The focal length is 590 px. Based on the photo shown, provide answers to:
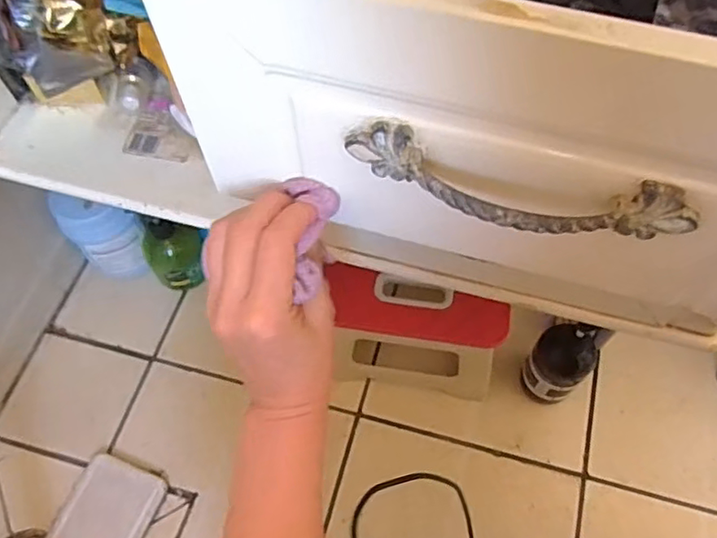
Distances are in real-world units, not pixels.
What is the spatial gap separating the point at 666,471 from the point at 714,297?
0.569 meters

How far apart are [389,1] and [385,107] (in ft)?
0.167

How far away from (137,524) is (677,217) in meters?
0.741

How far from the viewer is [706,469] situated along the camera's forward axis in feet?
2.517

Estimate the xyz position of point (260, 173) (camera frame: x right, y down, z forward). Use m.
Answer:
(-0.056, -0.054, 0.338)

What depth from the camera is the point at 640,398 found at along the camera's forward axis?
31.68 inches

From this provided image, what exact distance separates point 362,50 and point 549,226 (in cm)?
10.9

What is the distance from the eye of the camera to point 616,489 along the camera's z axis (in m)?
0.759

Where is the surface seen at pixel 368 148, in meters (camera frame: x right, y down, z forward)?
(0.005, -0.056, 0.276)

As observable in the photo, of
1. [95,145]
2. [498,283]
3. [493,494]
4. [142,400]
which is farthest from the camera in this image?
[142,400]

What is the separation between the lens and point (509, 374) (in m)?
0.823

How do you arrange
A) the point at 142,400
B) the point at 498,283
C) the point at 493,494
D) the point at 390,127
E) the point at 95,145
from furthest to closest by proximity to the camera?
the point at 142,400
the point at 493,494
the point at 95,145
the point at 498,283
the point at 390,127

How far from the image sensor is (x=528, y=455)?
2.555ft

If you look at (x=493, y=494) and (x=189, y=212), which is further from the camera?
(x=493, y=494)

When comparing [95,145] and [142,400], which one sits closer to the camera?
[95,145]

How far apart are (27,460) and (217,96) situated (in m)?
0.725

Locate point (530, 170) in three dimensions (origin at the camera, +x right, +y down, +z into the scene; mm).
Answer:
(78, -45, 266)

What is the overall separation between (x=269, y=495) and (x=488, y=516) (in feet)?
1.757

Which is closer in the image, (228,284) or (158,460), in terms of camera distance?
(228,284)

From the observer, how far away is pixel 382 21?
0.223m

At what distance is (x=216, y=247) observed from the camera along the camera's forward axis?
0.316 metres

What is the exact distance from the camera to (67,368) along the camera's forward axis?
87.8cm

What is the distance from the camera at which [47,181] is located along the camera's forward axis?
58.6cm
